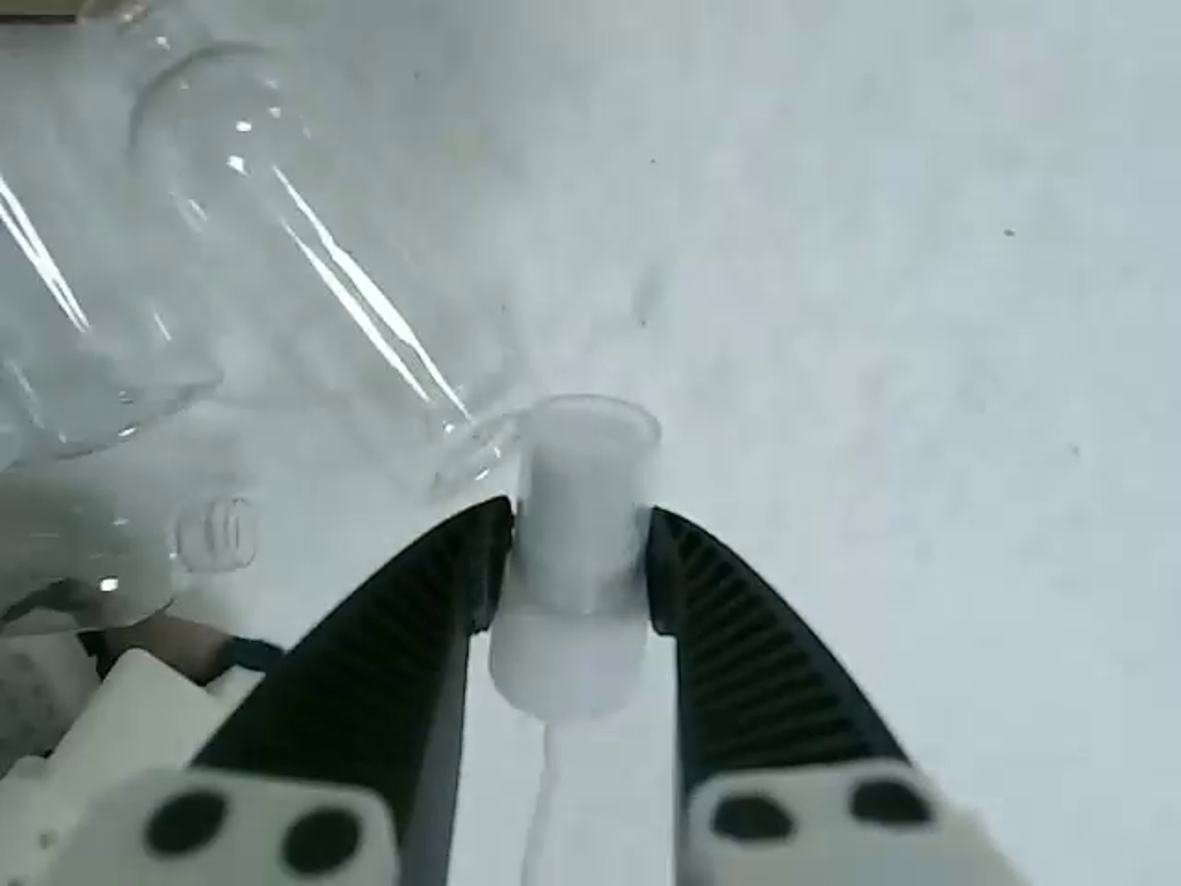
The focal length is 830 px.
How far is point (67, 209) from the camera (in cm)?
19.0
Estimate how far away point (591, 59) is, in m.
0.177
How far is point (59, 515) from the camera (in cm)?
22.1
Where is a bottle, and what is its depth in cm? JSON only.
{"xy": [412, 368], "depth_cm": 20.6}
